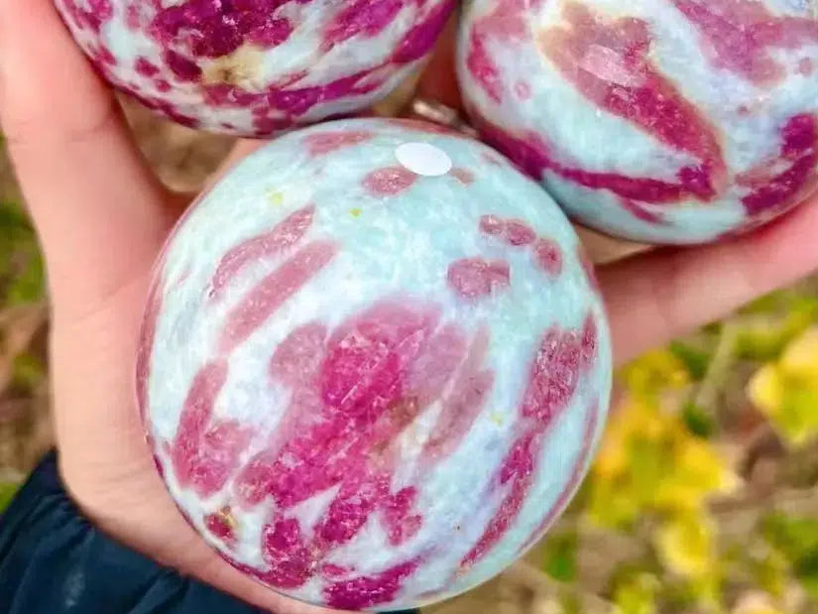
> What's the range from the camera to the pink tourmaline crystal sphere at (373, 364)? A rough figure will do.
around 225 mm
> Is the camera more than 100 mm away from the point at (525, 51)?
yep
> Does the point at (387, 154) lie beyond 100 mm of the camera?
yep
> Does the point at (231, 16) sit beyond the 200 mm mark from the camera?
yep
